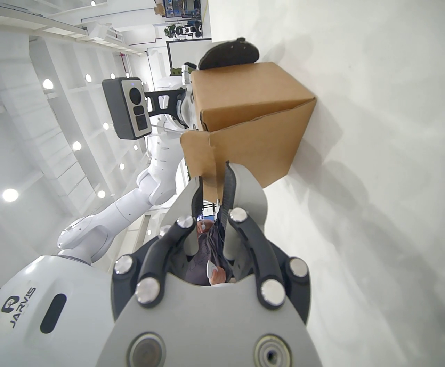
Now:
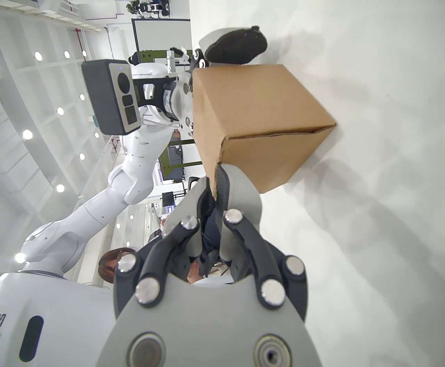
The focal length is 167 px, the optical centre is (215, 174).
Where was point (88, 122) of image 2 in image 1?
hidden
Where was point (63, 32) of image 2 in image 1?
[110, 56]
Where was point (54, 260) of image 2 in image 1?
[85, 249]
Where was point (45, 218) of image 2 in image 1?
hidden
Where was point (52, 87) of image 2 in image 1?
[100, 105]
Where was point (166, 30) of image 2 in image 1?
[196, 49]
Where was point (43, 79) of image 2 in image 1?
[92, 97]
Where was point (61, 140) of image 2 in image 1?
[105, 151]
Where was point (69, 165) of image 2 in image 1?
[110, 173]
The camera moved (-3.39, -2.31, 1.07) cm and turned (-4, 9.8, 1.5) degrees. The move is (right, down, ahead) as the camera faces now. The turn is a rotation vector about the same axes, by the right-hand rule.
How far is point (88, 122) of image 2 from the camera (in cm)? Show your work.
Match in image 1: hidden, so can't triangulate
Depth ≈ 585.6 cm
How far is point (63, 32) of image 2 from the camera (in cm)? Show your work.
Match in image 1: (110, 56)
Lens distortion: too large to triangulate
Depth ≈ 478.1 cm
